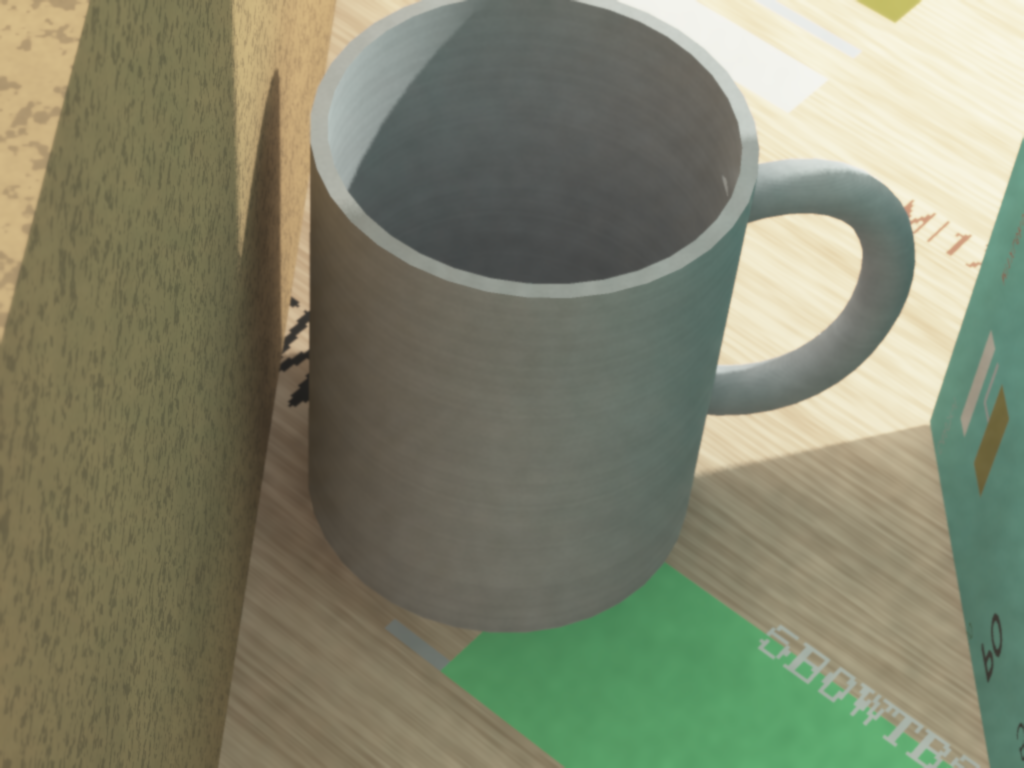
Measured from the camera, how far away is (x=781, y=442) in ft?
1.562

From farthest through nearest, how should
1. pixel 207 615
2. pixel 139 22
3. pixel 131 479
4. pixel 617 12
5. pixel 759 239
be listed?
pixel 759 239 → pixel 617 12 → pixel 207 615 → pixel 131 479 → pixel 139 22

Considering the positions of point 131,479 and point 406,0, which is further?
point 406,0

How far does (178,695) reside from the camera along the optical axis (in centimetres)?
34.4

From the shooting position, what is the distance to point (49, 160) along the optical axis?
0.675 feet

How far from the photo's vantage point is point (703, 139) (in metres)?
0.417

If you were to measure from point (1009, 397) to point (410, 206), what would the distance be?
119 millimetres

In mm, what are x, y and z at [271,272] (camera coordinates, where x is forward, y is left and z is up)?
(441, 46, 21)

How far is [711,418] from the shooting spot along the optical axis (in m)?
0.479

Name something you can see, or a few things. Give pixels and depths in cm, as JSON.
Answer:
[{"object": "mug", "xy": [544, 391], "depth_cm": 38.7}]

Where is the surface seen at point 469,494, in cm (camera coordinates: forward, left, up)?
(40.9, 0.8, -2.0)

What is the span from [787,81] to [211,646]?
23.0 centimetres

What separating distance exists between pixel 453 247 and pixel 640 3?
0.126m

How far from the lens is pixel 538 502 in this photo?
410 millimetres

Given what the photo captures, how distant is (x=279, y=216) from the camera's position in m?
0.448

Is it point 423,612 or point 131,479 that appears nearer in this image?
point 131,479

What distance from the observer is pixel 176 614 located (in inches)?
13.09

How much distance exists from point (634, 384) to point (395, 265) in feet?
0.157
